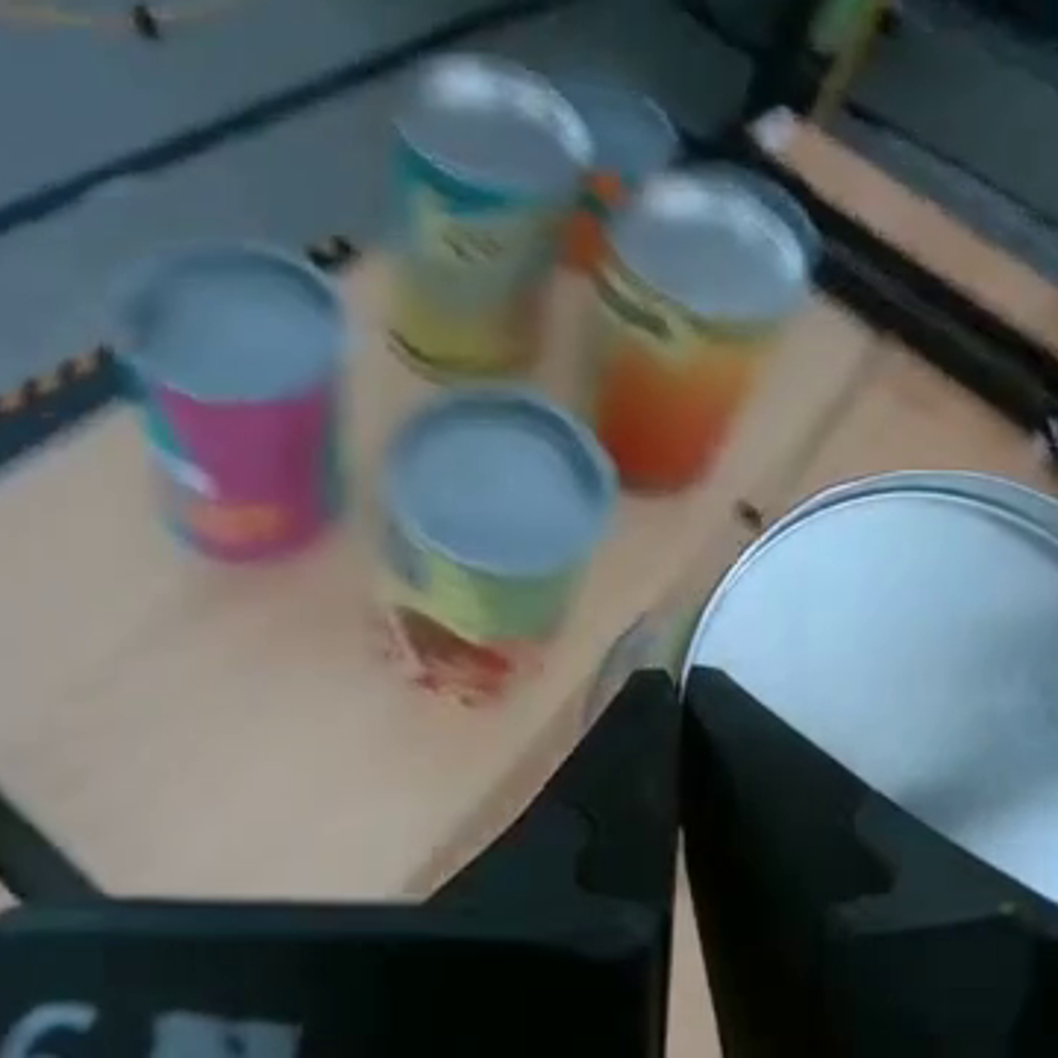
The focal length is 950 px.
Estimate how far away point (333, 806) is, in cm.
28.5
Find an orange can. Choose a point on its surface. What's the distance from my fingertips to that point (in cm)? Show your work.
Where the fingertips would meet: at (670, 705), depth ≈ 11.0 cm
Orange can: at (700, 292), depth ≈ 30.5 cm
Forward = object depth − fingertip depth = 30.5 − 11.0 = 19.5 cm
Right of the fingertips ≈ 2.8 cm
Down from the fingertips ≈ -9.8 cm
Straight-line distance = √(forward² + right² + down²) = √(19.5² + 2.8² + (-9.8)²) = 22.0 cm
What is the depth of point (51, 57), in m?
2.02
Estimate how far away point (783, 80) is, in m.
2.36
